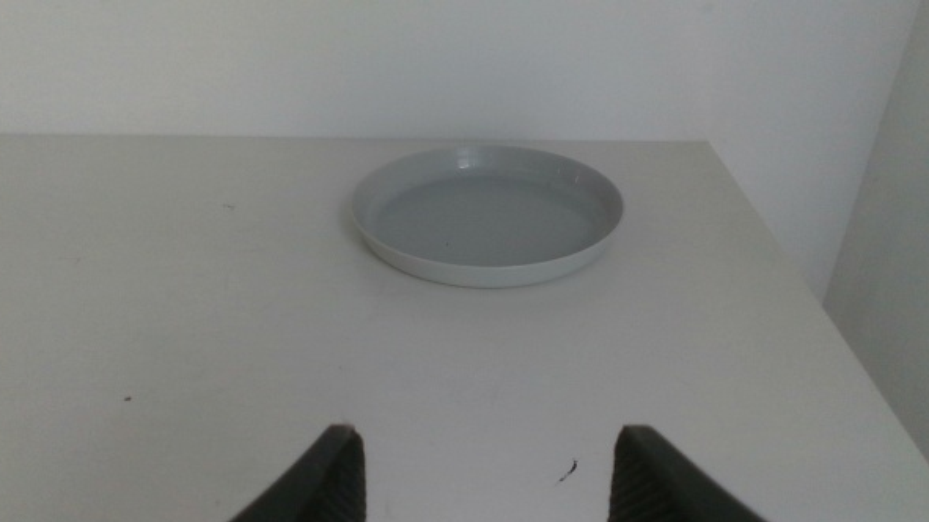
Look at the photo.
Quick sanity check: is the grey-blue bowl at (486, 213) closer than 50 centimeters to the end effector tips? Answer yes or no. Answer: Yes
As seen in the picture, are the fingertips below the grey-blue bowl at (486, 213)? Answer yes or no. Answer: Yes
